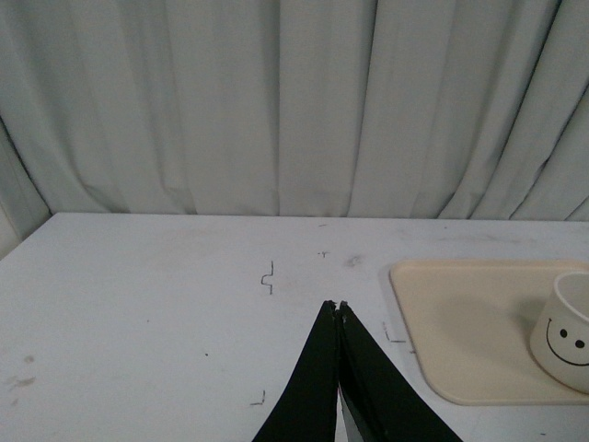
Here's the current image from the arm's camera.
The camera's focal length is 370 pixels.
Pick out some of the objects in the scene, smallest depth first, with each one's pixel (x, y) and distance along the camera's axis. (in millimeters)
white smiley face mug: [560, 336], 357 mm
beige tray: [469, 323], 441 mm
gray curtain: [445, 109], 528 mm

